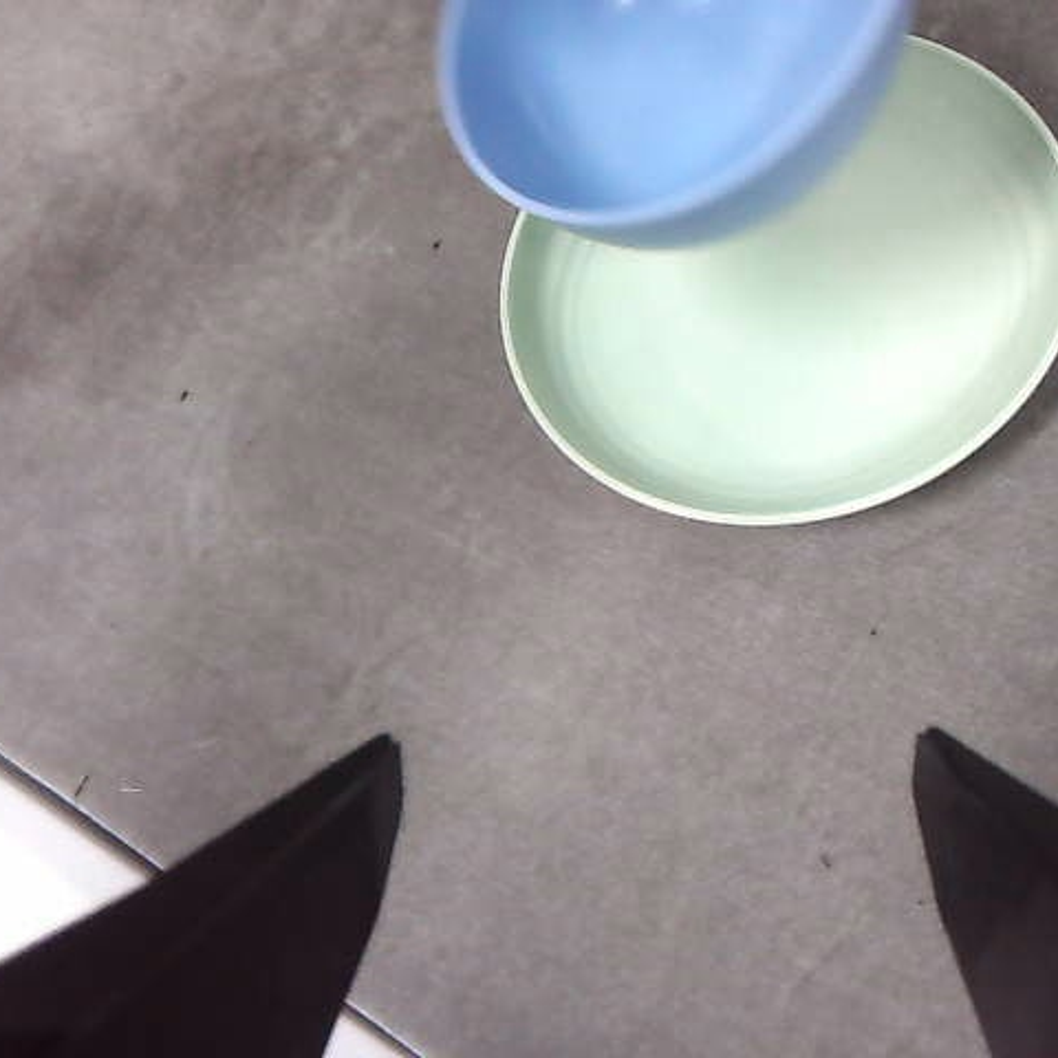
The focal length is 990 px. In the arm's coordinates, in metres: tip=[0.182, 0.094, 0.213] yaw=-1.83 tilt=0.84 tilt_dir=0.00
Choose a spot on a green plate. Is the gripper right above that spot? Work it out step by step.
Green plate: pixel (799, 369)
Going straight down, the gripper lands at: (834, 891)
Gap right in the image ~ 0.000 m
Gap up in the image ~ 0.173 m
Image right, in the arm's axes = (cos(yaw), sin(yaw)) = (cos(-1.83), sin(-1.83)) = (-0.256, -0.967)
Image up, in the arm's axes = (-sin(yaw), cos(yaw)) = (0.967, -0.256)
Move = gap right * image right + gap up * image up = 0.000 * (-0.256, -0.967) + 0.173 * (0.967, -0.256) = (0.167, -0.044) m
Target = tip + move = (0.182, 0.094) + (0.167, -0.044) = (0.349, 0.050) m
Length of the move = sqrt(0.167**2 + (-0.044)**2) = 0.173 m
Lined up (within 0.02 m)? 0.173 >= 0.02, so no
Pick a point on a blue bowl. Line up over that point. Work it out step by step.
Blue bowl: pixel (642, 122)
Going straight down, the gripper lands at: (834, 891)
Gap right in the image ~ -0.036 m
Gap up in the image ~ 0.222 m
Image right, in the arm's axes = (cos(yaw), sin(yaw)) = (cos(-1.83), sin(-1.83)) = (-0.256, -0.967)
Image up, in the arm's axes = (-sin(yaw), cos(yaw)) = (0.967, -0.256)
Move = gap right * image right + gap up * image up = -0.036 * (-0.256, -0.967) + 0.222 * (0.967, -0.256) = (0.224, -0.022) m
Target = tip + move = (0.182, 0.094) + (0.224, -0.022) = (0.406, 0.072) m
Length of the move = sqrt(0.224**2 + (-0.022)**2) = 0.225 m
Already lined up (within 0.02 m)? 0.225 >= 0.02, so no
